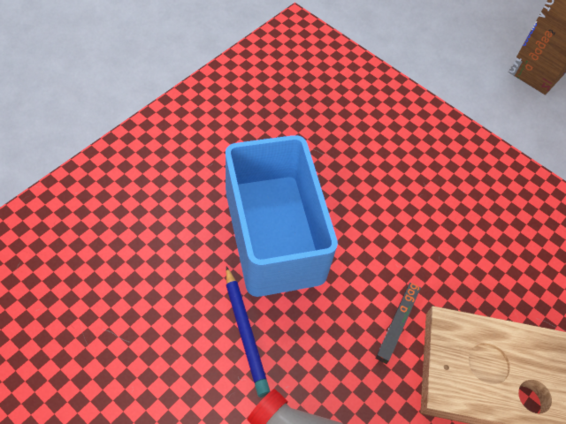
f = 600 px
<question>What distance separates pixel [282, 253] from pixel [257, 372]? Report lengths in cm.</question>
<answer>approx. 11.2 cm</answer>
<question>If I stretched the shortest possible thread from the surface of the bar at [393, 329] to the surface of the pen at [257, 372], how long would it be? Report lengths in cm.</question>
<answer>approx. 9.2 cm</answer>
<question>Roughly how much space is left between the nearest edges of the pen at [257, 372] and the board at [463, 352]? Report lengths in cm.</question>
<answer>approx. 12.1 cm</answer>
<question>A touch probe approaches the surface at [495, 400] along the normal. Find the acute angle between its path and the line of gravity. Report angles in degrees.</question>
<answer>approx. 0 degrees</answer>
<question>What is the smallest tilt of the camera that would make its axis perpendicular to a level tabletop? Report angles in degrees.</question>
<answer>approx. 32 degrees</answer>
